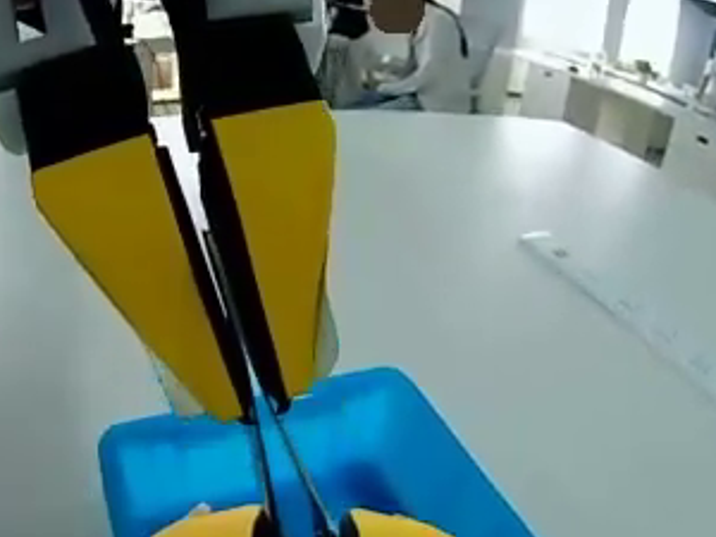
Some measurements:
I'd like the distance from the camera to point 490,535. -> Around 6.0 in.
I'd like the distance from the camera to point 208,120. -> Around 3.1 in.
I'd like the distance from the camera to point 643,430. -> Around 10.2 in.
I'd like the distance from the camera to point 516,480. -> Around 8.7 in.
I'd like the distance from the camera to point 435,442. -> Around 7.1 in.
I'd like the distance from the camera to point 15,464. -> Around 7.0 in.
